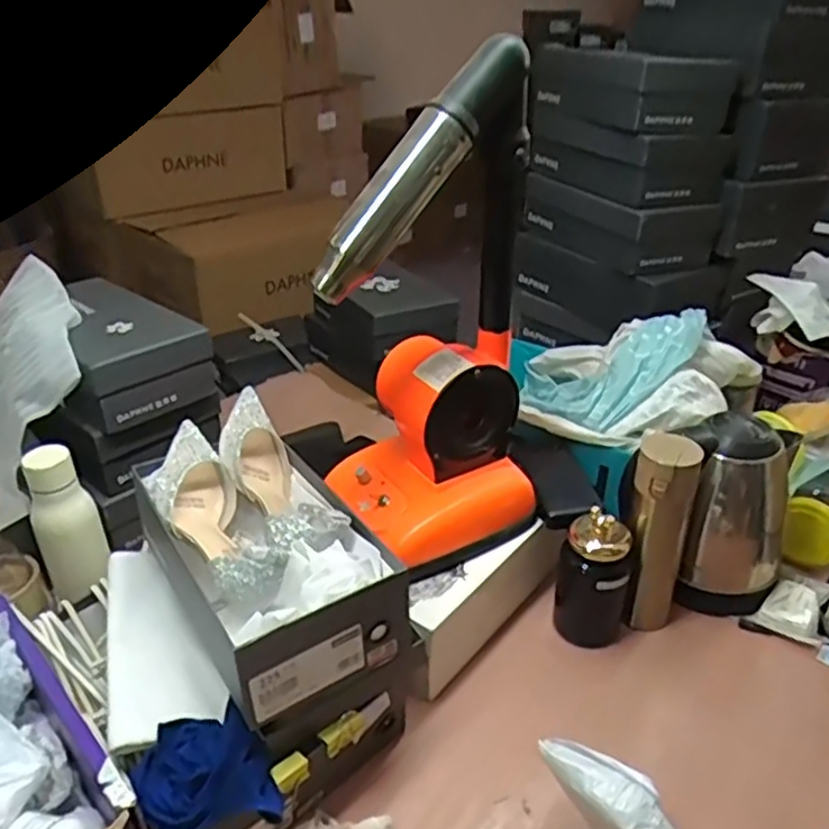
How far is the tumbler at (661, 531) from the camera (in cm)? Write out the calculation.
Opposite edges: (674, 433), (636, 630)
Physical size: about 22.6 cm
Size in pixels = sqrt((674 - 636)^2 + (630 - 433)^2) = 201 px
Focal length: about 740 px
Depth = focal length * physical size / size in pixels = 740 * 22.6 / 201 = 83.2 cm
